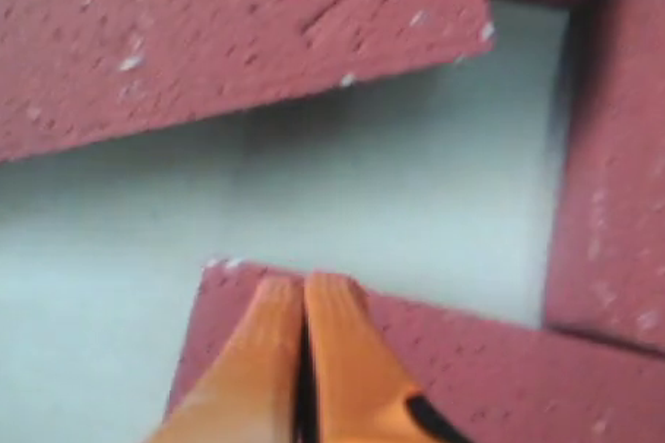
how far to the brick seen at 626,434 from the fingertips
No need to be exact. about 5 inches
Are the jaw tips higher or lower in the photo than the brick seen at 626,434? higher
